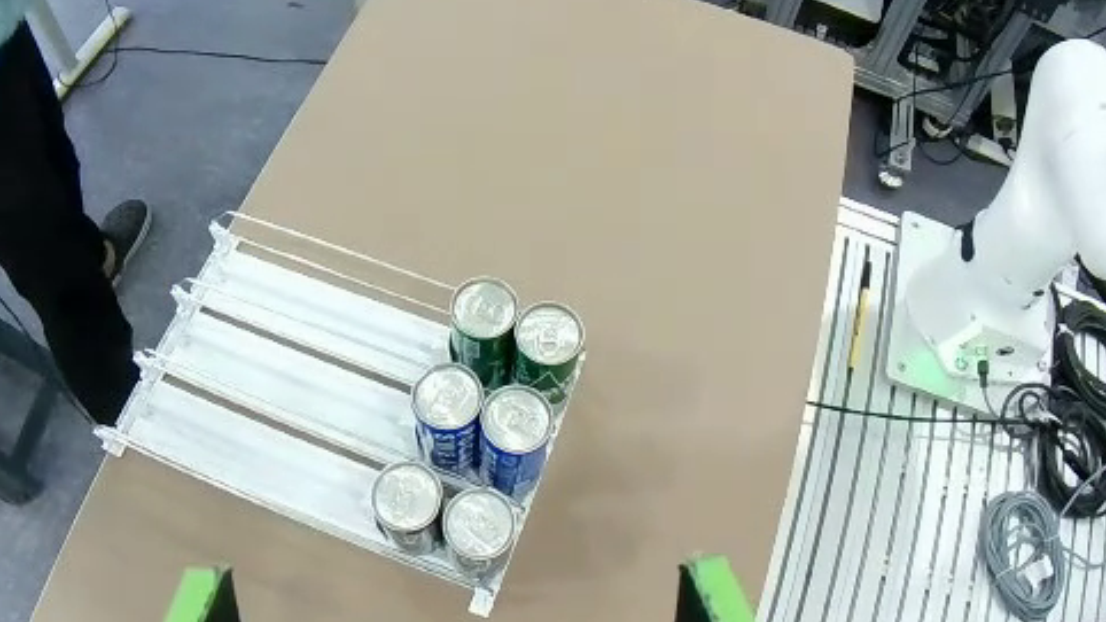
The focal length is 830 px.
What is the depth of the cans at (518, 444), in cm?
58.2
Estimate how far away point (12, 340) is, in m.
1.460
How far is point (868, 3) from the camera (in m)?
1.826
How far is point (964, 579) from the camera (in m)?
0.777
